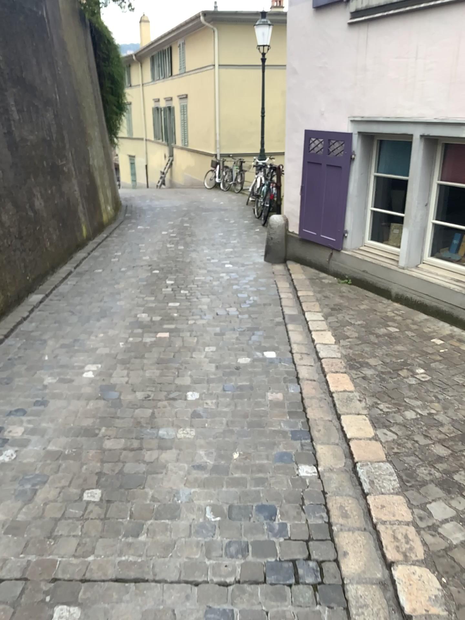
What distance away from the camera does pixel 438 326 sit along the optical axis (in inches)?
164

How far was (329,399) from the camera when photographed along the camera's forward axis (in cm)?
298

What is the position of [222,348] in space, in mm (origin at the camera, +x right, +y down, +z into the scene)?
(-63, 329, 3750)

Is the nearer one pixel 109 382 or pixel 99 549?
pixel 99 549

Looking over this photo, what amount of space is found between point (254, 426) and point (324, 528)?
797 millimetres

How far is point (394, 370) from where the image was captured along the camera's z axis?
3.36 m

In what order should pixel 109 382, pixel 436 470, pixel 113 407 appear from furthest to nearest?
pixel 109 382 → pixel 113 407 → pixel 436 470

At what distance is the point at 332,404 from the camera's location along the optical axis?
9.64 ft

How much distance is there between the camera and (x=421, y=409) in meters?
2.89

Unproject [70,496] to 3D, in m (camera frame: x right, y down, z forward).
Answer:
(-0.69, 0.82, 2.20)

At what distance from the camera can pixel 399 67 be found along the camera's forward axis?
4.31m

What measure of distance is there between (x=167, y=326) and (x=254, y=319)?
731 mm

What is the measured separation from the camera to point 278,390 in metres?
3.16

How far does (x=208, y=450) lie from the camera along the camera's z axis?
2549 mm

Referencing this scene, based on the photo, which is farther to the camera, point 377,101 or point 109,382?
point 377,101

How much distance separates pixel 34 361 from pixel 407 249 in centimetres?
326

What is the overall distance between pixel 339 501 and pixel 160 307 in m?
2.80

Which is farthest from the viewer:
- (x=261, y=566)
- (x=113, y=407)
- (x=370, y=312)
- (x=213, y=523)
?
(x=370, y=312)

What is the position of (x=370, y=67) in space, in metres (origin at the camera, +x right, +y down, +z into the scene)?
(1.24, -2.10, 4.63)

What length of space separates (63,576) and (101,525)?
0.84 feet

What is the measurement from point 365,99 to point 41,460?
4074mm

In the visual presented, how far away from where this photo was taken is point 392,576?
5.88ft

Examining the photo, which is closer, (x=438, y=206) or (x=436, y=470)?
(x=436, y=470)
